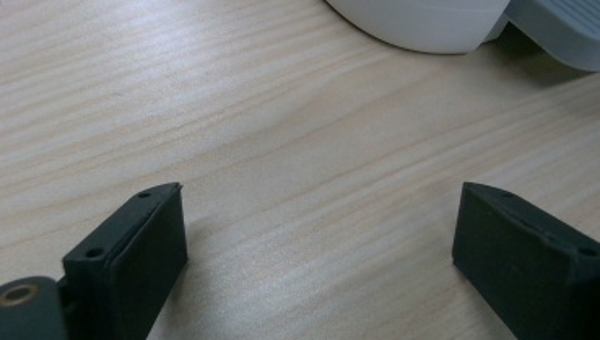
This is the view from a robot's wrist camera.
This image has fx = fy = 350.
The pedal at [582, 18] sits 11.2 cm from the camera.
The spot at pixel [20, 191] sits 11.4 cm from the camera.
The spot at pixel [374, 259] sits 11.0 cm from the camera.
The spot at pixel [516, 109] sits 14.3 cm from the camera.
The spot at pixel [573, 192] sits 12.5 cm from the camera.
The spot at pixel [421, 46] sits 14.6 cm from the camera.
